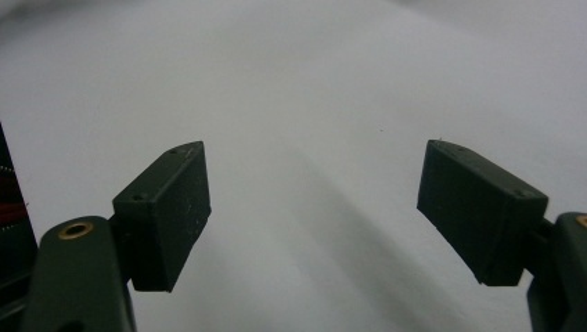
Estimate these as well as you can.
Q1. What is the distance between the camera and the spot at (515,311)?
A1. Around 11.1 centimetres.

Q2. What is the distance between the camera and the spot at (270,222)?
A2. Around 15.1 centimetres.

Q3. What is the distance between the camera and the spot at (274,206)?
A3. Around 15.5 centimetres.

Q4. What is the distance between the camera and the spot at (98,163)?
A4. Around 19.8 centimetres.

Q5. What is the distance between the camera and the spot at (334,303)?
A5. Around 12.6 centimetres.

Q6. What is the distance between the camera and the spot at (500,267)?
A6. Around 7.4 centimetres.

